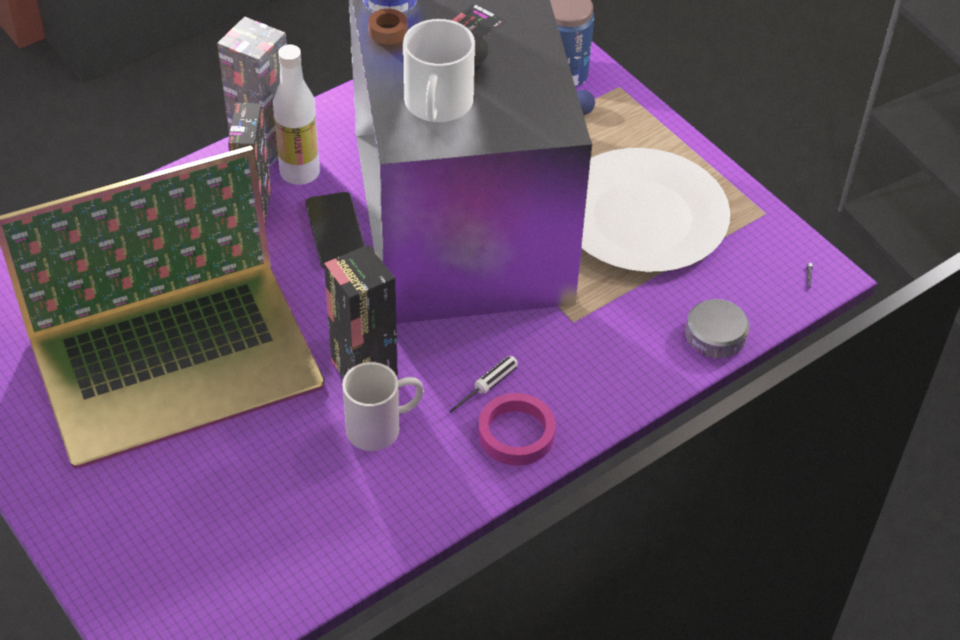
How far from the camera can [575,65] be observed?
8.258 feet

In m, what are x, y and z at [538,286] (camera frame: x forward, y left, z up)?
(2.223, -0.081, 0.046)

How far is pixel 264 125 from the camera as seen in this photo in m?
2.37

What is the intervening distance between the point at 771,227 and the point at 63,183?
194.2 cm

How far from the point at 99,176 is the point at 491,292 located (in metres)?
1.79

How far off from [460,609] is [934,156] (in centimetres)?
196.2

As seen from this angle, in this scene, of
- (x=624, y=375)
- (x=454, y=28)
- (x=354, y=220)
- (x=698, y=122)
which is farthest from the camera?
(x=698, y=122)

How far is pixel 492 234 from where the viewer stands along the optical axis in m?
2.13

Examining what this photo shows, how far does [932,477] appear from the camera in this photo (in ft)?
10.62

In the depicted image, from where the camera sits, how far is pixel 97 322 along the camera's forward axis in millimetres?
2211

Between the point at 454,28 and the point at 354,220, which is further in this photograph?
the point at 354,220

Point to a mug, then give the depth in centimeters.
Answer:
(438, 82), 199.8 centimeters

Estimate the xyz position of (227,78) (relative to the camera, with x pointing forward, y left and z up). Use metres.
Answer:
(2.336, 0.367, 0.351)

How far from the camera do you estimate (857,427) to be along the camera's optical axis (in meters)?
2.26

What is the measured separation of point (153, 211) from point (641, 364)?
0.69m

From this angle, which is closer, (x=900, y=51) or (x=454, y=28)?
(x=454, y=28)

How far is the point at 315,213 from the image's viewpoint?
2359 millimetres

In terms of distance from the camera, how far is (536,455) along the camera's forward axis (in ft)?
6.83
